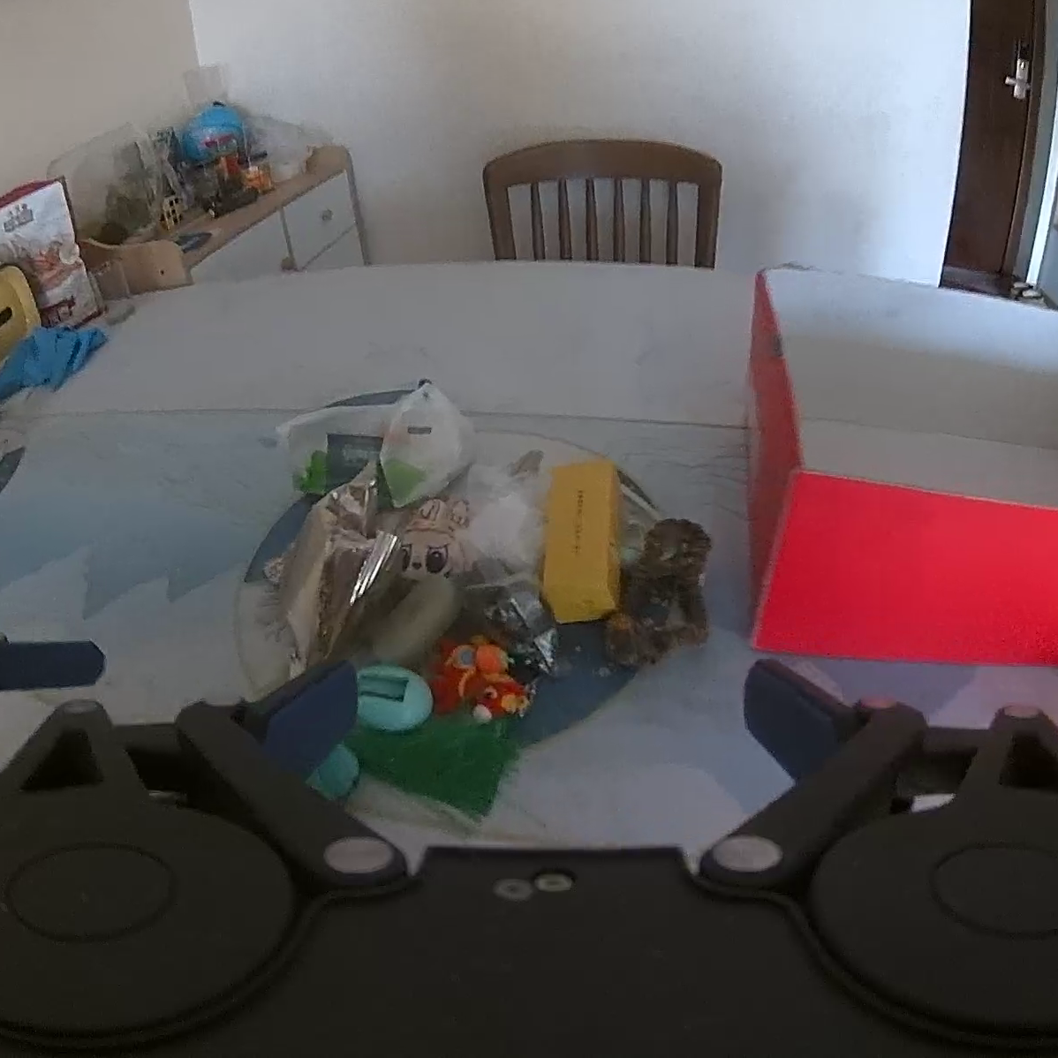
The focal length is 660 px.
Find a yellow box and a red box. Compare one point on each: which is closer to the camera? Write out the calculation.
Yellow box: pixel (581, 505), depth ≈ 32.1 cm
Red box: pixel (974, 478), depth ≈ 38.1 cm
Comparison: 32.1 < 38.1
Closer: yellow box
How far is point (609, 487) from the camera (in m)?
0.33
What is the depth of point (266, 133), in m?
1.11
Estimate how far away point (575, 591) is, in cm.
30.3
